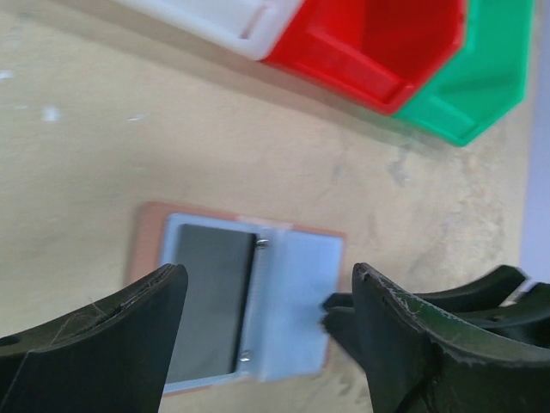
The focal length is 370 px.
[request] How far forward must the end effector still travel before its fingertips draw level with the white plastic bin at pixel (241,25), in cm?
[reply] 10.7 cm
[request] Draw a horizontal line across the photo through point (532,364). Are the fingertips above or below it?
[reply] above
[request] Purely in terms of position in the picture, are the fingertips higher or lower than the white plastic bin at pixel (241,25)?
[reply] lower
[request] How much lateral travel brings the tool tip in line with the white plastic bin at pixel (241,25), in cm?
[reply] left: 1.4 cm
